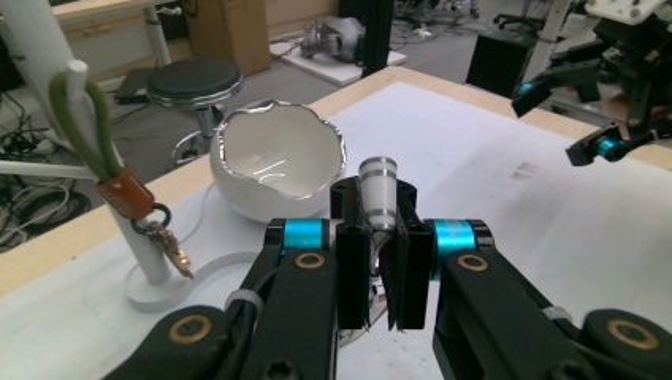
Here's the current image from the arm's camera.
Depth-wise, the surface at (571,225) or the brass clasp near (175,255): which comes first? The brass clasp near (175,255)
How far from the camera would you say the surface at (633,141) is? About 29.7 centimetres
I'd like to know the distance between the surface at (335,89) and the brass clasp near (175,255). About 201.8 centimetres
